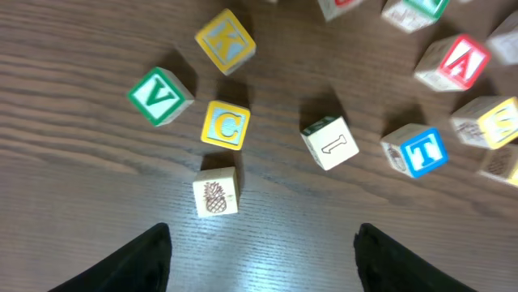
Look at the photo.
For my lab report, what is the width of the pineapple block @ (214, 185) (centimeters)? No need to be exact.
~3 centimeters
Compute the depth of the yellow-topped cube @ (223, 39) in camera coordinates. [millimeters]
~176 millimeters
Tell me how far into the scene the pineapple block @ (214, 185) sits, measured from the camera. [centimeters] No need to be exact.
~19 centimeters
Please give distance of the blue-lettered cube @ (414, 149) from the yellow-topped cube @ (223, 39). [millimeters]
~160 millimeters
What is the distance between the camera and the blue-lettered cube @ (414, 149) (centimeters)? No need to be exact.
~20 centimeters
